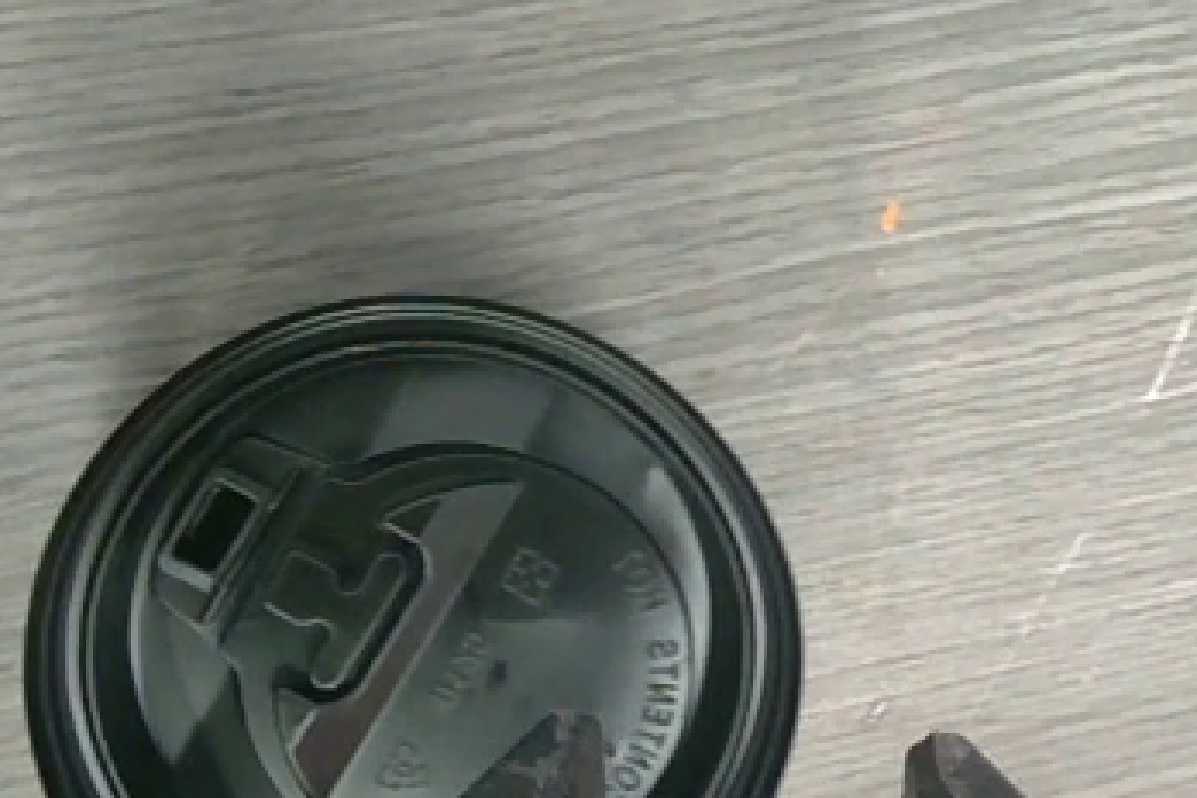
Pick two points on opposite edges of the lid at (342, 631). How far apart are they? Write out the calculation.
Physical size ≈ 8.8 cm
Edges: (33, 621), (796, 646)
Size in pixels = √((796 − 33)² + (646 − 621)²) = 763 px
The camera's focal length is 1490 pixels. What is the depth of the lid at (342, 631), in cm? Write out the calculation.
Distance = focal length × physical size ÷ size in pixels = 1490 × 8.8 ÷ 763 = 17.2 cm
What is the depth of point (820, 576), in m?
0.24
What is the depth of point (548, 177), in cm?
21.7
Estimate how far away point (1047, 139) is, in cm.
23.2
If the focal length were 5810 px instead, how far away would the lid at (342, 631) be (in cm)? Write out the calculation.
Distance = focal length × physical size ÷ size in pixels = 5810 × 8.8 ÷ 763 = 67.0 cm
